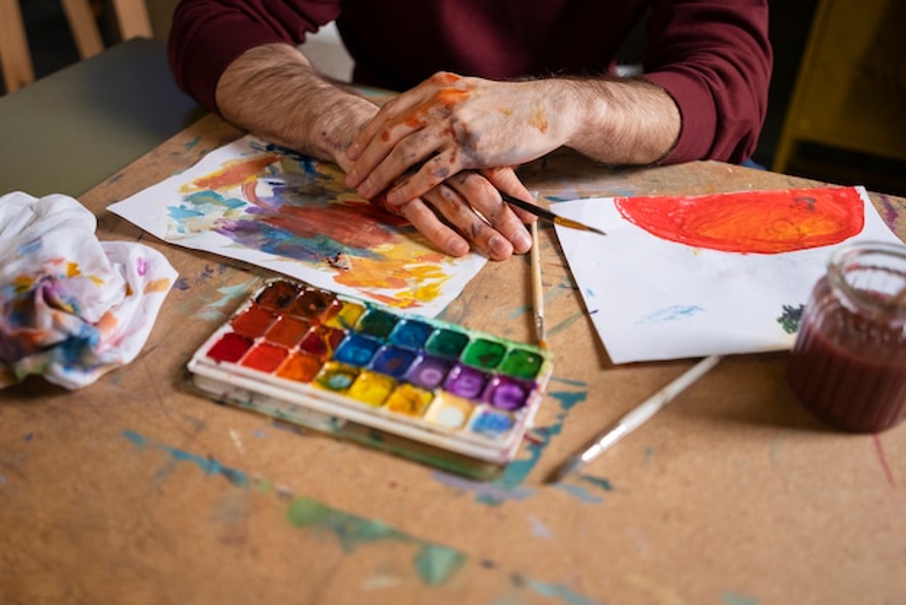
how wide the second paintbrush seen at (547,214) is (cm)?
0.8 centimetres
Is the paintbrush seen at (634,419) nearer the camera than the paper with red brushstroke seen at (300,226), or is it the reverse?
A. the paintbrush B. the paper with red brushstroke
A.
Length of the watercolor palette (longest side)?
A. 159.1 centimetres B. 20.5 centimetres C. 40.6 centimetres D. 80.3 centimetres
B.
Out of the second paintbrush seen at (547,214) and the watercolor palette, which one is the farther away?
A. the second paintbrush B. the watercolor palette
A.
